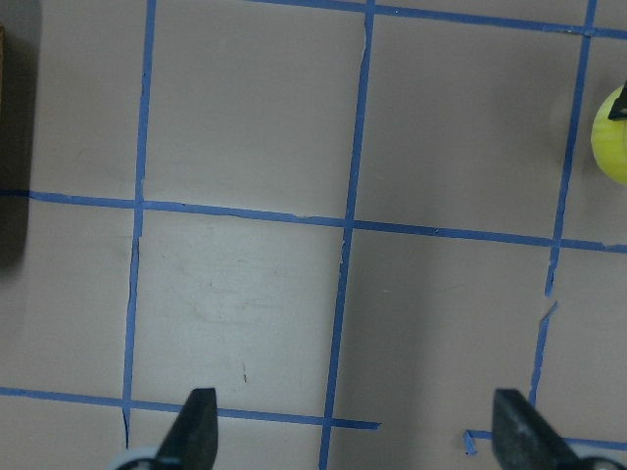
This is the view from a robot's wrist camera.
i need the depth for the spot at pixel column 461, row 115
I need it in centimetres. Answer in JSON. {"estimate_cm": 50.9}
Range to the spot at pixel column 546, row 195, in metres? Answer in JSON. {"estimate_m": 0.519}
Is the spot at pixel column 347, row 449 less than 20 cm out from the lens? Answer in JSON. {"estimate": false}
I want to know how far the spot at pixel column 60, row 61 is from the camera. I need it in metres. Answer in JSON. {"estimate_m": 0.499}
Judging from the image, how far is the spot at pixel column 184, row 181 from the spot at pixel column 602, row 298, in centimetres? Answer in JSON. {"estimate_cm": 50.3}
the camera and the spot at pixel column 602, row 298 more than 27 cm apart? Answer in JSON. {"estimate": true}
